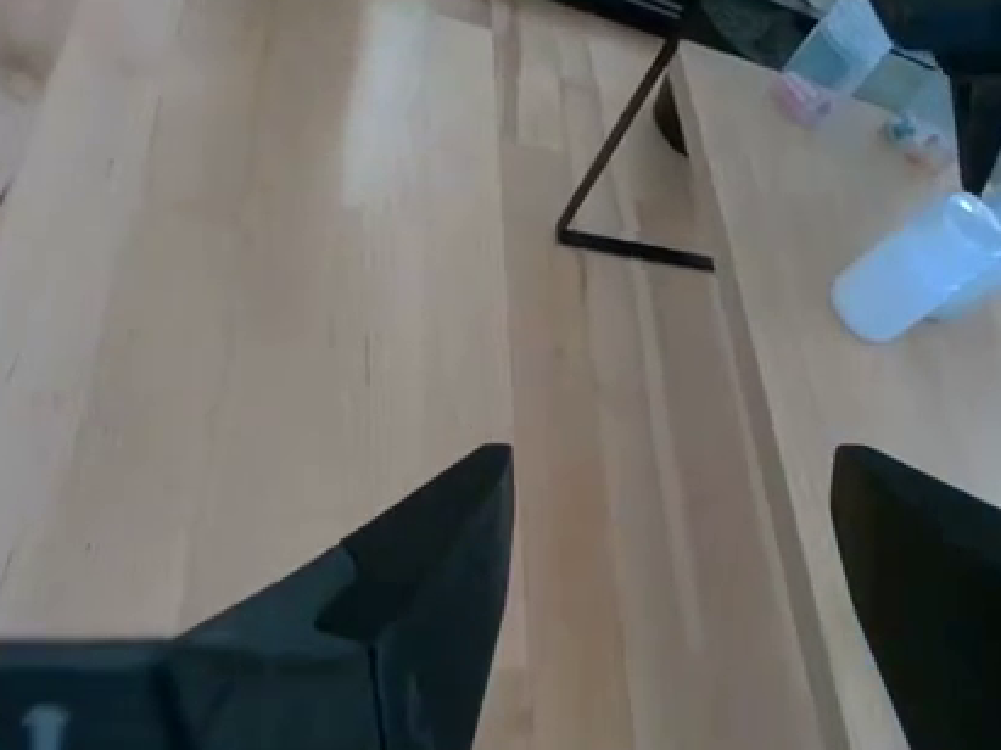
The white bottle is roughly 3.2 cm across.
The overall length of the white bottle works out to 6.7 cm.
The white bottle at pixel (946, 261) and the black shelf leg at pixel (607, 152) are 20.4 cm apart.
